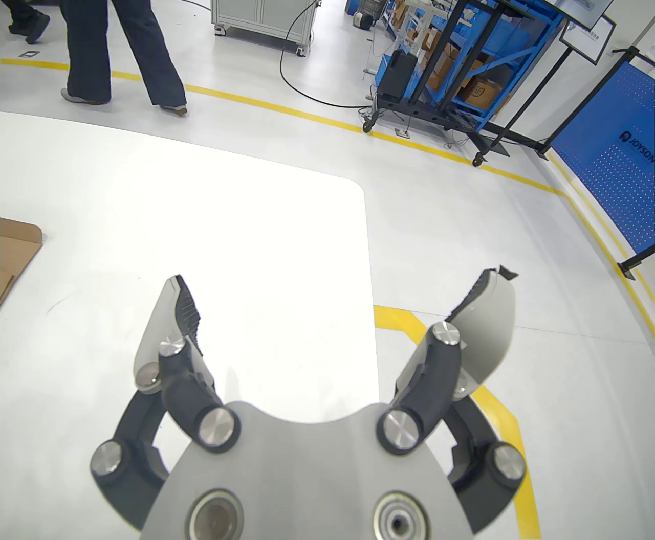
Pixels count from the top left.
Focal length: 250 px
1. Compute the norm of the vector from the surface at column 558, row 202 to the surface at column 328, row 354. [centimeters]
Approx. 279.5 cm.
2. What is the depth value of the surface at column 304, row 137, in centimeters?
Approx. 160.5 cm.
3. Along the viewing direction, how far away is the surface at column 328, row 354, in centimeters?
Approx. 27.8 cm.
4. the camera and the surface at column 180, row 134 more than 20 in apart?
Yes.
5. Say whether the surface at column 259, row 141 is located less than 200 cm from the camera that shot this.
Yes.
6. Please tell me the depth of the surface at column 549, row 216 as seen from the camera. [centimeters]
Approx. 182.2 cm.
